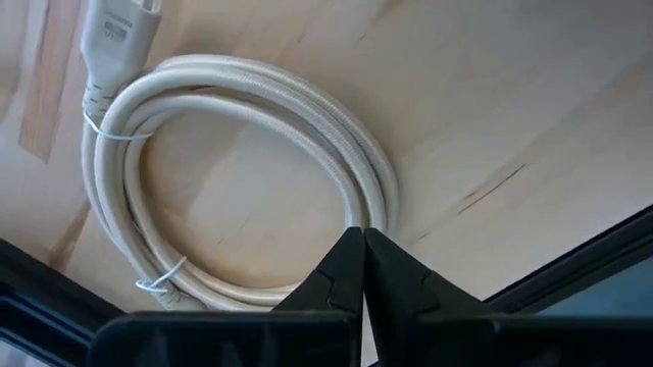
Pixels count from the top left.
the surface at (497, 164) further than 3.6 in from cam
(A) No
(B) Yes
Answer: B
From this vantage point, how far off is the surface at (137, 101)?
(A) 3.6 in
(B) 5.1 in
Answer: B
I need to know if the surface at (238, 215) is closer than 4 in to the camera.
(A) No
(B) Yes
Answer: A
